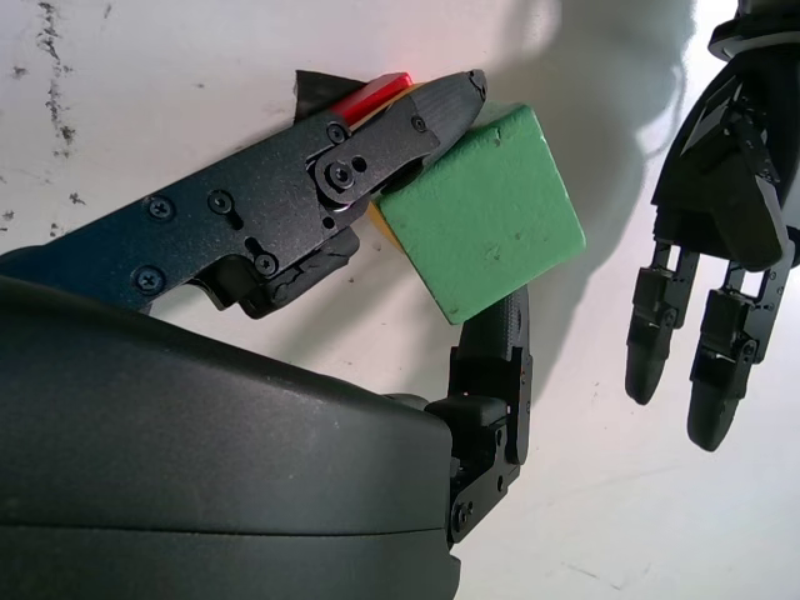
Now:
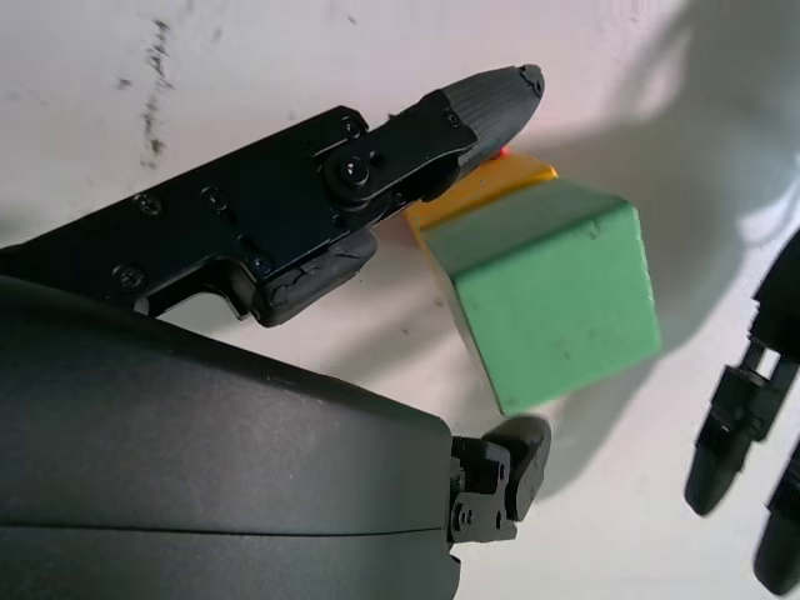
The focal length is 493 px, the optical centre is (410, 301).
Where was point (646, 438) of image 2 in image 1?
[590, 350]
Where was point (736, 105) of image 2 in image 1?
[614, 27]
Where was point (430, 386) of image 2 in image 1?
[384, 335]
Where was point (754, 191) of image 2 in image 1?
[643, 105]
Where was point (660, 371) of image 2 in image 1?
[591, 285]
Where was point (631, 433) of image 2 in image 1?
[576, 347]
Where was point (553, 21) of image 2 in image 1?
out of view
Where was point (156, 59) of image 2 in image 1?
[49, 42]
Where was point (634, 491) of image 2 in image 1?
[588, 402]
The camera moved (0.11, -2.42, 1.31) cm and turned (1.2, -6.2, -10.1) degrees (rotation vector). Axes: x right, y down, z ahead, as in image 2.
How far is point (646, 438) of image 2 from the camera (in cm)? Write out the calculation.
Same point in image 1: (590, 350)
Lens distortion: small
With the camera's turn undone = (590, 350) rotated by (-1.2, 6.2, 10.1) degrees = (640, 400)
Parallax in y = 400 - 438 = -38 px
Pixels from centre = 400 - 301 = 99 px
Depth = (focal length * move down - pixels from centre * move ahead) / parallax = (493 * (-2.42) - 99 * 1.31) / (-38) = (-1193.06 - 129.69) / (-38) = -1322.75 / (-38) = 34.8 cm
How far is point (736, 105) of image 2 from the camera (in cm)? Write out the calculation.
Same point in image 1: (614, 27)
Lens distortion: small
With the camera's turn undone = (614, 27) rotated by (-1.2, 6.2, 10.1) degrees = (724, 71)
Parallax in y = 71 - 105 = -34 px
Pixels from centre = 71 - 301 = -230 px
Depth = (focal length * move down - pixels from centre * move ahead) / parallax = (493 * (-2.42) - (-230) * 1.31) / (-34) = (-1193.06 - (-301.3)) / (-34) = -891.76 / (-34) = 26.2 cm
